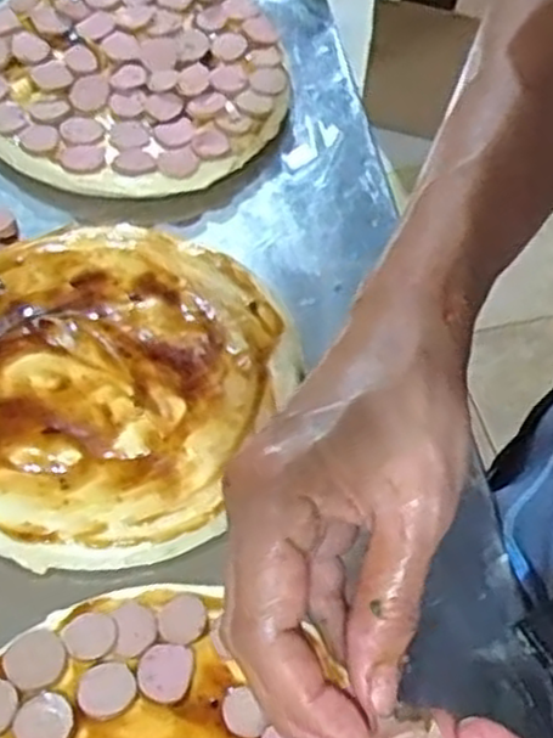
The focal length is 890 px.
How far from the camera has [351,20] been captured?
6.684 feet

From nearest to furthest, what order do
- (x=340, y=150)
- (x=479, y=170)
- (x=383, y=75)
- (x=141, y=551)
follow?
1. (x=479, y=170)
2. (x=141, y=551)
3. (x=340, y=150)
4. (x=383, y=75)

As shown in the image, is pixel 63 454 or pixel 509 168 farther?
pixel 63 454

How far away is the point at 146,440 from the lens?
44.8cm

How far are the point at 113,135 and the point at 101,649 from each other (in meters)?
0.318

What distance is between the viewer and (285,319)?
486 millimetres

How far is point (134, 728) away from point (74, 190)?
0.324 m

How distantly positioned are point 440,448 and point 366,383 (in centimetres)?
2.9

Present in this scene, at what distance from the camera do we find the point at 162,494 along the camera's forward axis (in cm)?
42.7

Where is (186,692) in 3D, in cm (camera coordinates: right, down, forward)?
(-3.8, 13.7, 37.1)

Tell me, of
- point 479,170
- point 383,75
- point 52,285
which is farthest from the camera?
point 383,75

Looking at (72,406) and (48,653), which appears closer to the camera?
(48,653)

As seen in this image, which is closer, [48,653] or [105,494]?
[48,653]

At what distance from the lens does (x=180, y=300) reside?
1.629 ft

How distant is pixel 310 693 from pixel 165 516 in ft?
0.641

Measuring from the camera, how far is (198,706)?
0.370 m

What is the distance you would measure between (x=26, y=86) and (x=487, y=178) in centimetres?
37.7

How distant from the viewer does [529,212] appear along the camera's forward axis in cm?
32.4

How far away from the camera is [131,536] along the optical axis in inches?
16.39

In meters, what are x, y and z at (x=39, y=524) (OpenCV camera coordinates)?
(-0.111, 0.073, 0.417)

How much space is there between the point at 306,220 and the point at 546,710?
309mm

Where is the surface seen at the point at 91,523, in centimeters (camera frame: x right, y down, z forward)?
(-8.7, 7.3, 41.8)

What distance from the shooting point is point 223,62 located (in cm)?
59.5
